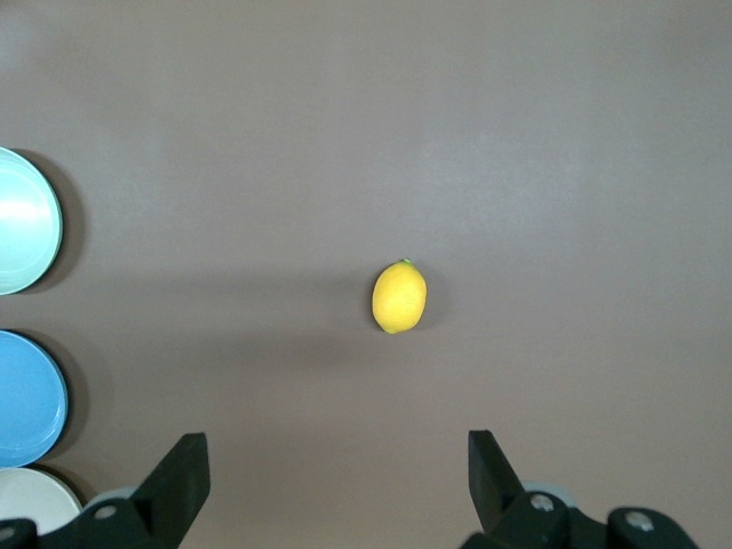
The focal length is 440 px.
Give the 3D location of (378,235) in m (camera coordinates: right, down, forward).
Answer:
(0.012, -0.053, 0.569)

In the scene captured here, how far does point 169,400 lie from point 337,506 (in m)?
0.275

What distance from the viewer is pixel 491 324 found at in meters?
0.568

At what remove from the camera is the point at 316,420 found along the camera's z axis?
599 millimetres

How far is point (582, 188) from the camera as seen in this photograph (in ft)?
1.780

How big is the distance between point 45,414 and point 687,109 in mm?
936

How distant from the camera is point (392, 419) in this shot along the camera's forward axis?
1.938 ft

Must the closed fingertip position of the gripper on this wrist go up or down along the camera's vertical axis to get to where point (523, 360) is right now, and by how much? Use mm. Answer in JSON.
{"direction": "down", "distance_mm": 49}

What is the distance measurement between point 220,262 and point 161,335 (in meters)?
0.133

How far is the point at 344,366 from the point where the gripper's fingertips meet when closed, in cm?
43.0

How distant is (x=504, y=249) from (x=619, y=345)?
0.624 feet

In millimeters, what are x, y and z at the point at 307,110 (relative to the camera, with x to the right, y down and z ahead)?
(-78, -210, 559)

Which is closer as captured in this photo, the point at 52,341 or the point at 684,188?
the point at 684,188

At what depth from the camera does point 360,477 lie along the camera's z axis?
60.2 centimetres

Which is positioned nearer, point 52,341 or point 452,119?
point 452,119

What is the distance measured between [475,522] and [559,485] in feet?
0.404

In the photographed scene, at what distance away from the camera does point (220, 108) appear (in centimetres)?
56.8

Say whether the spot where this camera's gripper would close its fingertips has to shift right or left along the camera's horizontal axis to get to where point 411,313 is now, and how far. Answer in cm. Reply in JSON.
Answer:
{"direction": "right", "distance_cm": 6.1}

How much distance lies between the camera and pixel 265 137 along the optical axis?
56.7 centimetres

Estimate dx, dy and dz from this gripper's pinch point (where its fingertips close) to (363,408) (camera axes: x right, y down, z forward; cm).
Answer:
(0.3, 11.8, 42.9)

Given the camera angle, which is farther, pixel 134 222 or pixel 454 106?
pixel 134 222

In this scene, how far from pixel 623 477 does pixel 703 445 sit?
107 mm

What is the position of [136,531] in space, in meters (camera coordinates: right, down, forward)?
(-0.050, 0.055, 0.095)

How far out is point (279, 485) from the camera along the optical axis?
2.010 ft

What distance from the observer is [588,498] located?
0.580m
